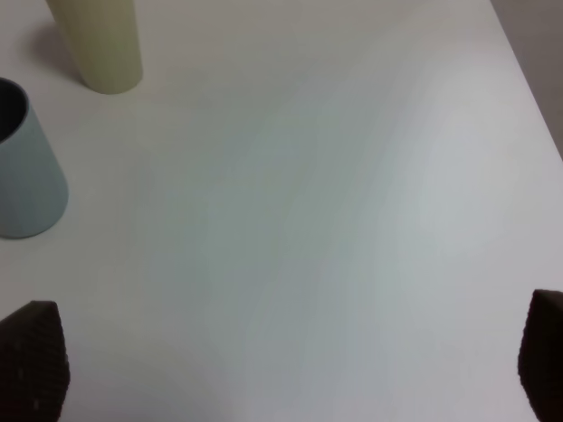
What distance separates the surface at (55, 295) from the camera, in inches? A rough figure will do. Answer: 13 in
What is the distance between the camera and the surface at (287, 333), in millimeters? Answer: 327 mm
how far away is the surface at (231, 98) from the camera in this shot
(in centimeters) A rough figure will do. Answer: 45 cm
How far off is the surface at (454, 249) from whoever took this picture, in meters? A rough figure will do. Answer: 0.37 m
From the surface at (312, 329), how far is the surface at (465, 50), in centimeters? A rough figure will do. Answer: 32 cm
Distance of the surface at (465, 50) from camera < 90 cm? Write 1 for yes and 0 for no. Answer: 1
